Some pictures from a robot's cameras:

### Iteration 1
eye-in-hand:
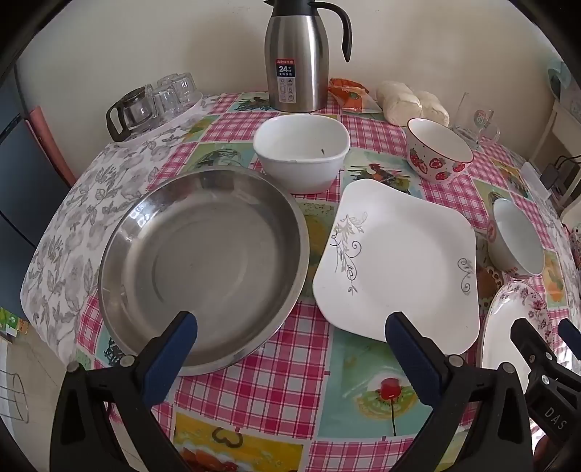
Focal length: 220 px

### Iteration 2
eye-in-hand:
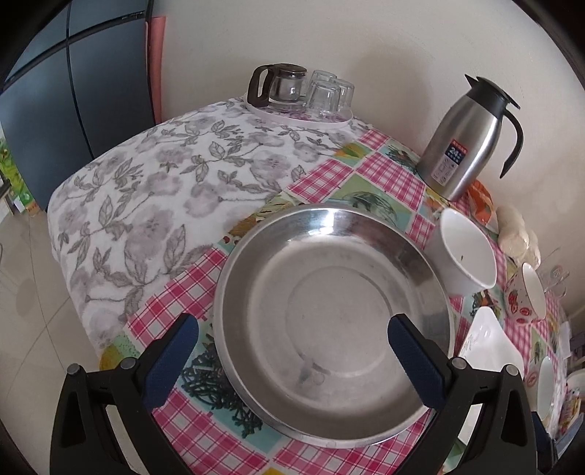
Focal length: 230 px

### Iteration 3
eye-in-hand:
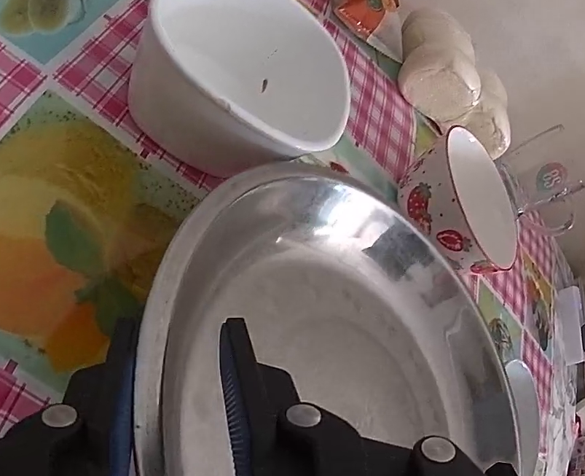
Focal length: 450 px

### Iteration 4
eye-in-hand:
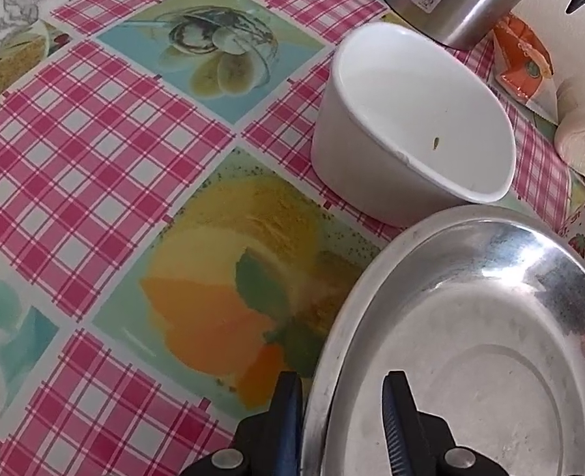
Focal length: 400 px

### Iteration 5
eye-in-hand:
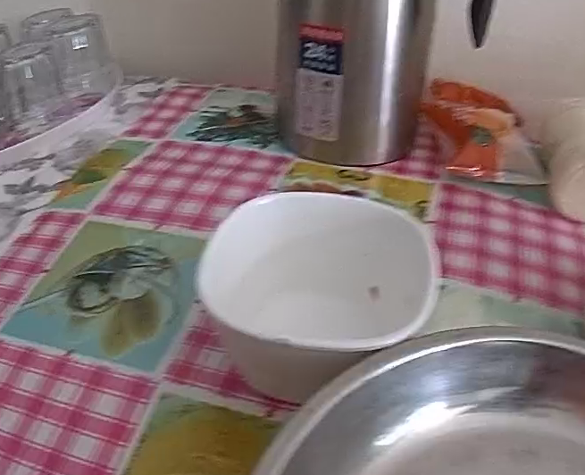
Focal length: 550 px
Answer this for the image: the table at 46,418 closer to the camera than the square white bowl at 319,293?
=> yep
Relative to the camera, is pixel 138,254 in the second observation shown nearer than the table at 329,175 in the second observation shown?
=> yep
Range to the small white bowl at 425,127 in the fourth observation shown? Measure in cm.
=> About 24.8 cm.
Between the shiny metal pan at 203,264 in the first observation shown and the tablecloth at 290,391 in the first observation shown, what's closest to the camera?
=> The tablecloth is in front.
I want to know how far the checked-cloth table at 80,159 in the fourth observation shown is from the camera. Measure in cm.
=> It's 17.4 cm away.
